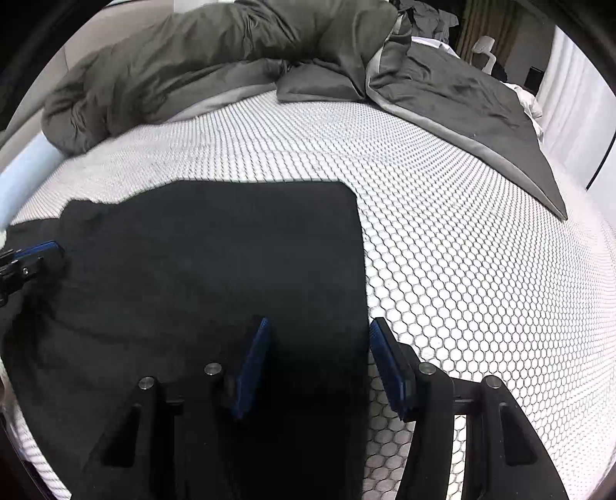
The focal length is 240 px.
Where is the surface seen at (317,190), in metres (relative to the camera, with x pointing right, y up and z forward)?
(0.002, 0.056, 0.180)

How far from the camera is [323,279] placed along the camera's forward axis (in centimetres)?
13.5

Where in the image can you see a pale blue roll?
(23, 173)

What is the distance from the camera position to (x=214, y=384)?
0.060 metres

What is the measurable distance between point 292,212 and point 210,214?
6.1cm

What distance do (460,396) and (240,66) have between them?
2.071 ft

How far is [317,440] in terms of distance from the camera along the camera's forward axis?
3.31 inches

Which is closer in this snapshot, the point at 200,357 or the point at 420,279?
the point at 200,357

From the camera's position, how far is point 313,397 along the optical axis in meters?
0.096

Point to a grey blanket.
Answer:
[481,103]

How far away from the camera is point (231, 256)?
0.460 ft

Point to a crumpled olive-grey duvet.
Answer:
[192, 69]

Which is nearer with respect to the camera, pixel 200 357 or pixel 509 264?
pixel 200 357

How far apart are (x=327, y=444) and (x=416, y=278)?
11.7cm

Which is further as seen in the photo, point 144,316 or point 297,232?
point 297,232

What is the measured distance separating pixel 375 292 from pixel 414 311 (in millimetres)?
28

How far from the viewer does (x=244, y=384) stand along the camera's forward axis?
6.7cm

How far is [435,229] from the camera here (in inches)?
7.03

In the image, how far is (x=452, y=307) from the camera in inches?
5.37

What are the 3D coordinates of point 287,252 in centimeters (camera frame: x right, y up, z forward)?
(-1.7, 0.5, 14.5)

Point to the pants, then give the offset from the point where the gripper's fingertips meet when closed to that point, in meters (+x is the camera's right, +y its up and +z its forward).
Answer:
[216,250], offset (-0.065, 0.043, 0.013)

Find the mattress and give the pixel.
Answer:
[462,230]
